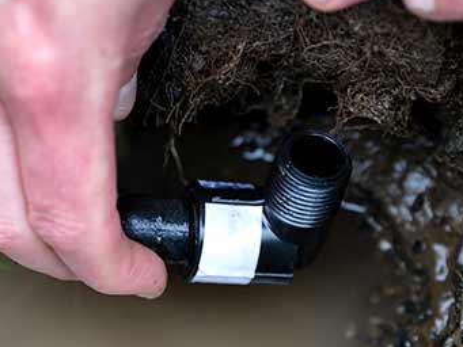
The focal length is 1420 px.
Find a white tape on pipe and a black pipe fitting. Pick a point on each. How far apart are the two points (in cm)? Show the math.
White tape on pipe: pixel (230, 244), depth ≈ 43.2 cm
Black pipe fitting: pixel (249, 217), depth ≈ 43.3 cm
Gap across the image ≈ 1.0 cm
Depth gap = 43.3 - 43.2 = 0.1 cm
Straight-line distance = √(gap across the image² + depth gap²) = √(1.0² + 0.1²) = 1.0 cm
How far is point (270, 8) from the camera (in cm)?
42.2
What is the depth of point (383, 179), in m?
0.51
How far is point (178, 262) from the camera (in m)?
0.44
